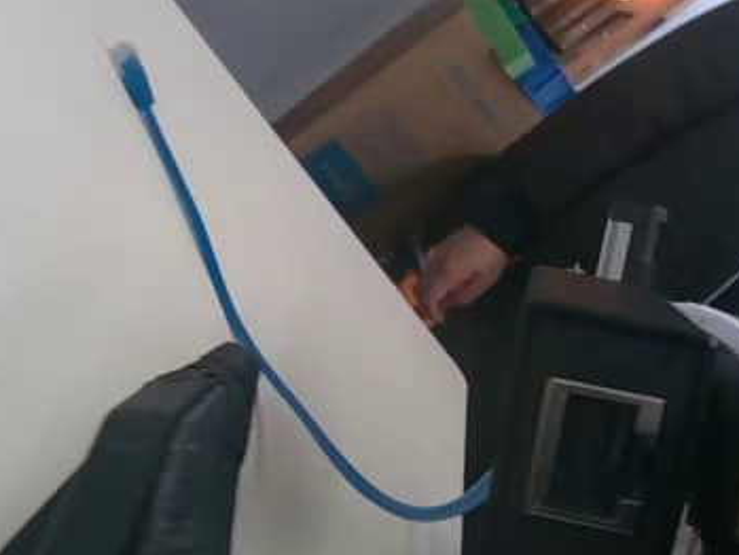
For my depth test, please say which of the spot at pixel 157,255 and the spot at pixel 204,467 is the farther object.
The spot at pixel 157,255.
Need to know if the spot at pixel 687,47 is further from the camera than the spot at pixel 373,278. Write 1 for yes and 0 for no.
1
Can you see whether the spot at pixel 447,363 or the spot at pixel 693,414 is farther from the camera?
The spot at pixel 447,363.
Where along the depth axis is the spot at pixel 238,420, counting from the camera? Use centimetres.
10.1 centimetres.
